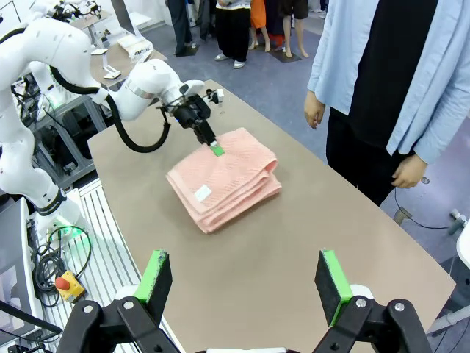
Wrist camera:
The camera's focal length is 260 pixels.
Q: Judging by the image, how wide do you think the towel is (cm)?
A: 25.8
Q: How far into the scene is the towel, counting from the camera (cm)?
A: 64.7
